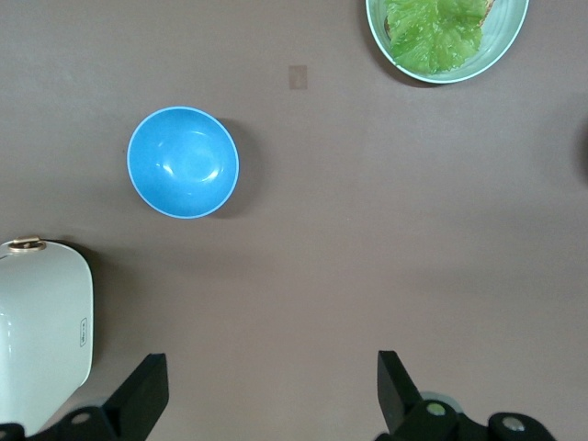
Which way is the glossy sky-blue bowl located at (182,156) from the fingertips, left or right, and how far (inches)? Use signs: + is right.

-5.7

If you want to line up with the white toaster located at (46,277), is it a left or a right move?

left

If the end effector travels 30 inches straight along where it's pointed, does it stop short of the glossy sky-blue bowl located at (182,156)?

no

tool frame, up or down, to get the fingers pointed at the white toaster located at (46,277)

down

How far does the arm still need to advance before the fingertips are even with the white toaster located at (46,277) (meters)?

0.259

